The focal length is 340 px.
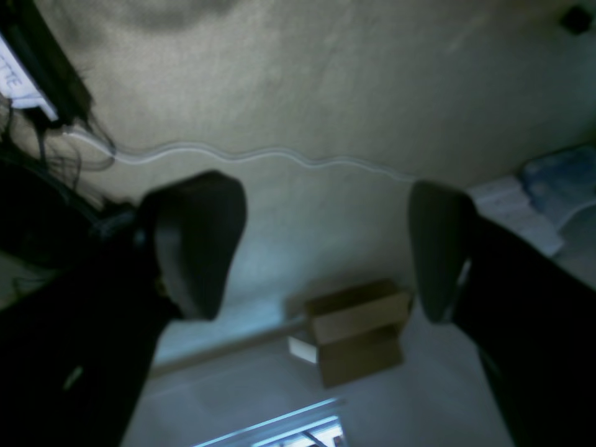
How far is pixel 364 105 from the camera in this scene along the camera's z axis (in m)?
0.33

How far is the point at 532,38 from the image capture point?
32.4 centimetres

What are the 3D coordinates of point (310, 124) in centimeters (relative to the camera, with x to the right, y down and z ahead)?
(1.3, -9.7, 33.3)

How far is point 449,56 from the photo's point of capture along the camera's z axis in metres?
0.32

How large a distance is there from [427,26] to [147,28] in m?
0.22

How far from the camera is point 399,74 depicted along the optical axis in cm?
31.7

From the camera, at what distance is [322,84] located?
30.5cm

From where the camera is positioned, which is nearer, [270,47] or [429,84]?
[270,47]

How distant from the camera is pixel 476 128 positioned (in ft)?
1.29

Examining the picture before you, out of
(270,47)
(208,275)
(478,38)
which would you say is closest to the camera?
(208,275)

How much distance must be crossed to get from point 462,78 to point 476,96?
0.113ft

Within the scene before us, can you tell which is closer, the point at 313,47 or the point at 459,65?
the point at 313,47

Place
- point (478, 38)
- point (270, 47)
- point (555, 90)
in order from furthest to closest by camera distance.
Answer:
point (555, 90) → point (478, 38) → point (270, 47)

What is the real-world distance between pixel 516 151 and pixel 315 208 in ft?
0.93

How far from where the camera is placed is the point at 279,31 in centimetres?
26.2

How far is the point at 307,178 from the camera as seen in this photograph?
38.2 cm

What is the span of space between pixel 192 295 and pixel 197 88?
0.24m

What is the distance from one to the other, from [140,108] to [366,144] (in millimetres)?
220

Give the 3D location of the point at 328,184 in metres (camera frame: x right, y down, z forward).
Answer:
(0.036, -0.045, 0.397)

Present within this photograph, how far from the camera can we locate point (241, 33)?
0.26m

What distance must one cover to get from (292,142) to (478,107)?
0.702 feet

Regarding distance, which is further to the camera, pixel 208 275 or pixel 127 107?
pixel 127 107

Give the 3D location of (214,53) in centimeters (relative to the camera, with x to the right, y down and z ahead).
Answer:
(-6.3, -12.9, 26.1)
